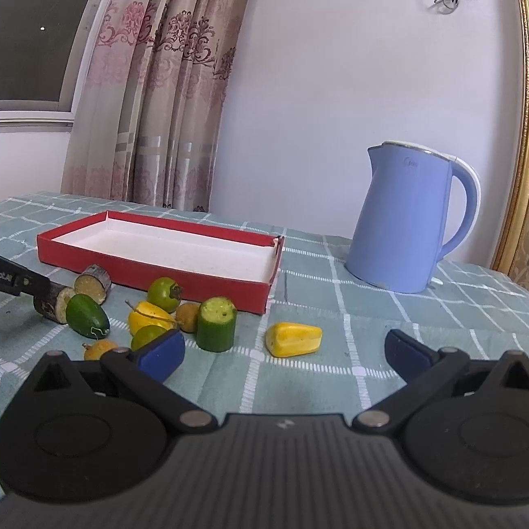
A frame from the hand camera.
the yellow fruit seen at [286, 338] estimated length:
5.0 centimeters
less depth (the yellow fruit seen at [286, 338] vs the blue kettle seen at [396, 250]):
the yellow fruit
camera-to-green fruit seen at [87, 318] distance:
20.6 centimeters
